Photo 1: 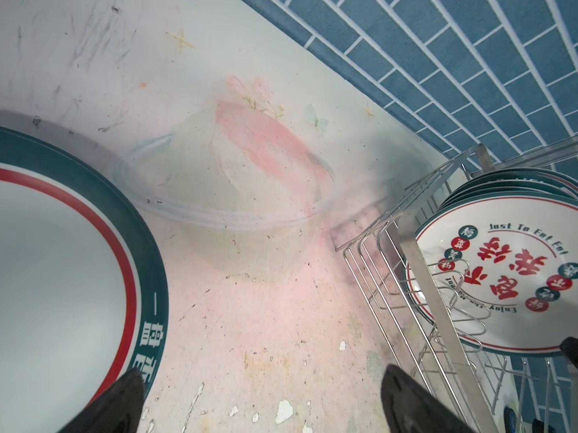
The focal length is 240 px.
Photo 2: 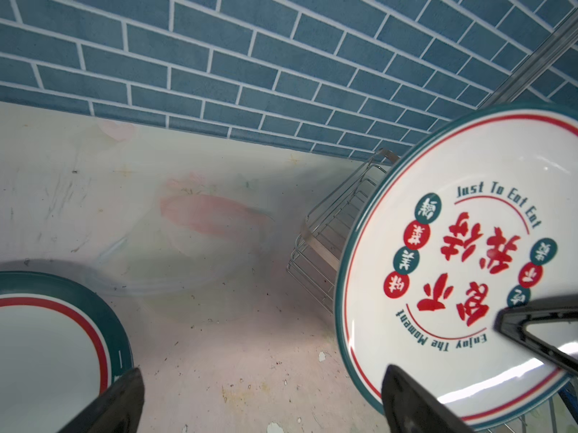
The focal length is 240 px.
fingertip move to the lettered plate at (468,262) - 137 millimeters right / 2 millimeters up / 72 millimeters forward
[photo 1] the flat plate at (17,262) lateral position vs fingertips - 148 millimeters left
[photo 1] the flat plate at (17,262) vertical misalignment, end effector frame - 7 millimeters up
